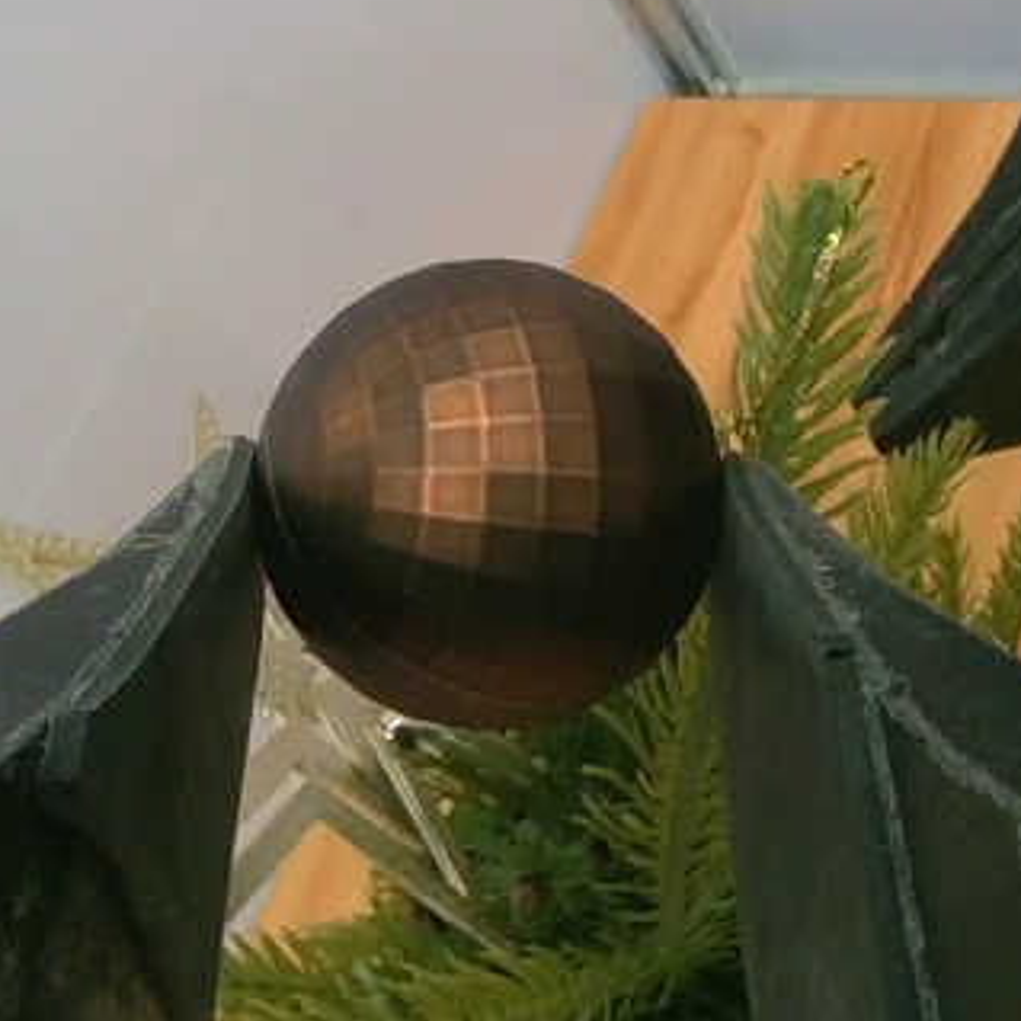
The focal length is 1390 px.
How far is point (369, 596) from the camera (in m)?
0.123
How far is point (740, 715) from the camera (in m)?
0.121
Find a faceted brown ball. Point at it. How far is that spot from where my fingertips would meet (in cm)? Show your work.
Where the fingertips would meet: pixel (492, 483), depth ≈ 14.9 cm
Faceted brown ball: pixel (494, 465), depth ≈ 12.5 cm
Forward = object depth − fingertip depth = 12.5 − 14.9 = -2.4 cm
Right of the fingertips ≈ 0.0 cm
Down from the fingertips ≈ -0.4 cm
Straight-line distance = √(forward² + right² + down²) = √((-2.4)² + 0.0² + (-0.4)²) = 2.4 cm
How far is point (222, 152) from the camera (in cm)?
62.9
